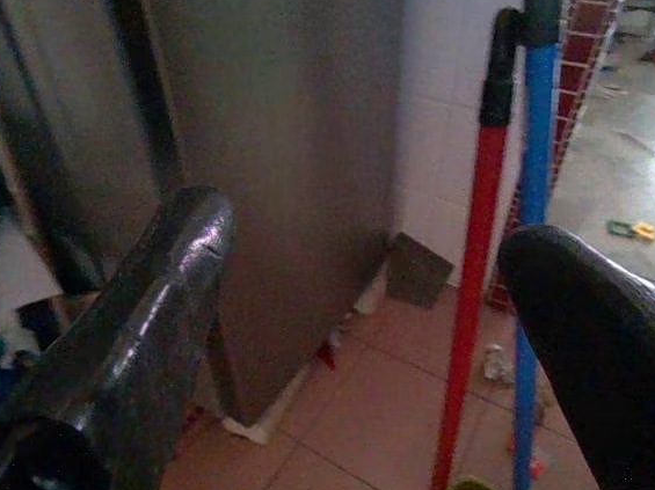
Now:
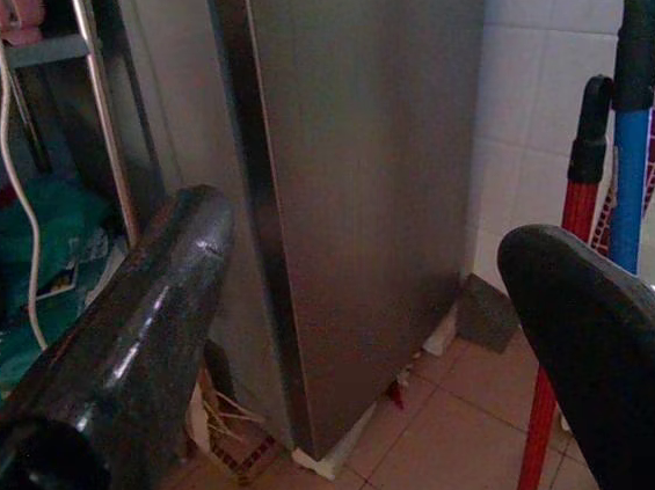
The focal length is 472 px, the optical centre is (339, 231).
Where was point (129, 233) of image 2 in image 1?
[17, 201]
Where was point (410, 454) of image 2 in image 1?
[343, 412]
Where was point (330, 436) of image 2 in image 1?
[261, 401]
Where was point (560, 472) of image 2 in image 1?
[484, 416]
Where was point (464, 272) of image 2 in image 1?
[393, 231]
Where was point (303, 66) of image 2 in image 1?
[203, 6]
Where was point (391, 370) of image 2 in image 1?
[322, 332]
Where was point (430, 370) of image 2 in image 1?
[361, 329]
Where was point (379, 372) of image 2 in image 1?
[309, 335]
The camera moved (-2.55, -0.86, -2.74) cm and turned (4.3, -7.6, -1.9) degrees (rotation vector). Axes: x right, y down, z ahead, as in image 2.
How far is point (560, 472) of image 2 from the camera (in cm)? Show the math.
In image 1: (484, 416)
Lens distortion: small
Corrected for the turn = (484, 416) rotated by (-4.3, 7.6, 1.9) degrees = (555, 476)
Parallax in x = 555 − 560 = -5 px, too small to triangulate
Estimated depth ≈ 89.5 cm
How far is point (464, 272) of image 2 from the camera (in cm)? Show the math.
In image 1: (393, 231)
Lens distortion: small
Corrected for the turn = (393, 231) rotated by (-4.3, 7.6, 1.9) degrees = (457, 270)
Parallax in x = 457 − 464 = -7 px, too small to triangulate
Estimated depth ≈ 120.6 cm
